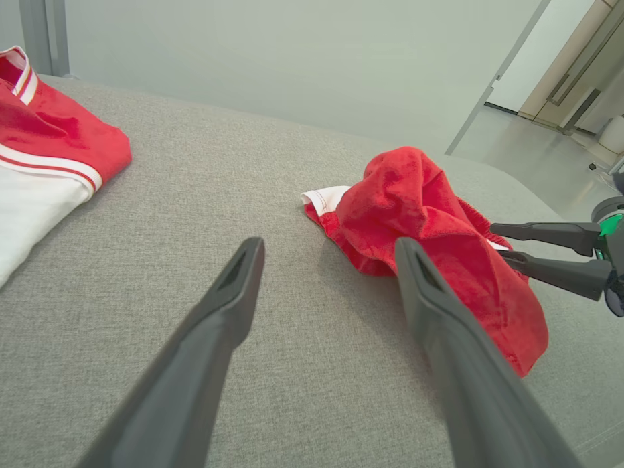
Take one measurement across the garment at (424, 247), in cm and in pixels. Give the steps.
True size ≈ 19.1 cm
Edges: (363, 180), (532, 364)
Size in pixels = sqrt((532 - 363)^2 + (364 - 180)^2) = 250 px
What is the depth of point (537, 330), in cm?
24.7
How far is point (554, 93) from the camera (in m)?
3.010
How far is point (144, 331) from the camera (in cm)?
18.5
